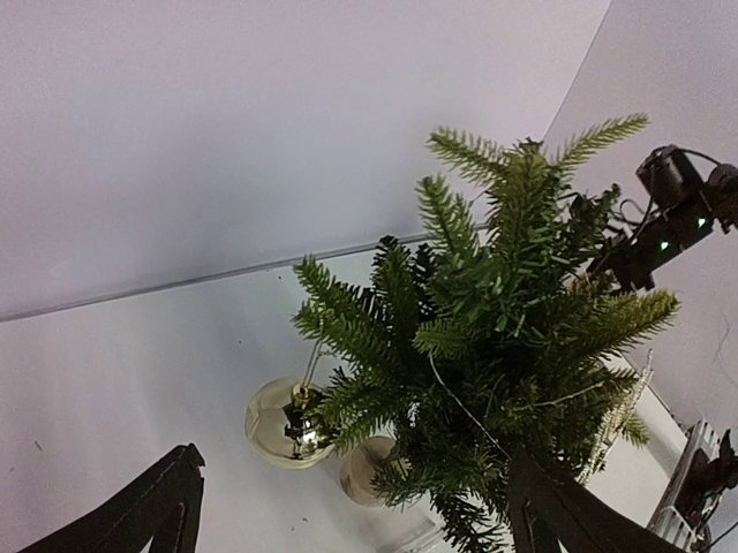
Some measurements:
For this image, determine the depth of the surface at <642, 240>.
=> 0.356 metres
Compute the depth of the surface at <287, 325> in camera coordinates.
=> 0.555 metres
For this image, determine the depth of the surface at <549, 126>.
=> 0.815 metres
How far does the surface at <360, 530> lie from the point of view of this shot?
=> 0.370 metres
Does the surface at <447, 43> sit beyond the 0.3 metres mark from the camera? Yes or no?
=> yes
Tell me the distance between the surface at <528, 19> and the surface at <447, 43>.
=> 0.192 metres
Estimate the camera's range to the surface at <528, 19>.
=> 0.541 metres
